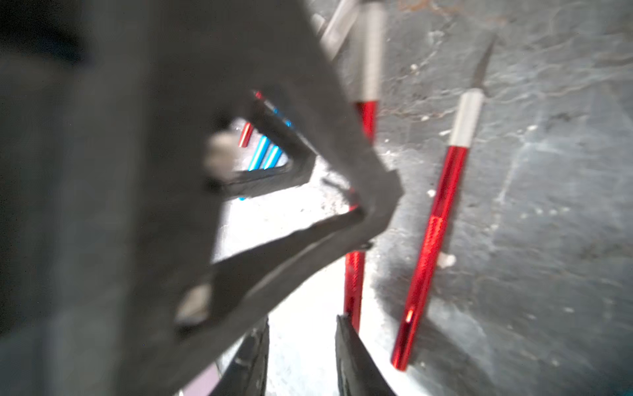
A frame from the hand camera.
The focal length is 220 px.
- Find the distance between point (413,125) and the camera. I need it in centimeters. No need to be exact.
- Somewhere near 11 cm.
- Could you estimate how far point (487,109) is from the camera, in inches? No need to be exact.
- It's about 3 in away.
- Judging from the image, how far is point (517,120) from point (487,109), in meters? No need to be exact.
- Roughly 0.01 m in a straight line.
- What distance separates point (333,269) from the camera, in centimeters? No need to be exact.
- Close to 13 cm.
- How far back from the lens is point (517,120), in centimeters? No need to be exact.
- Approximately 8 cm.
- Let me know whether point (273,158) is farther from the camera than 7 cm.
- Yes
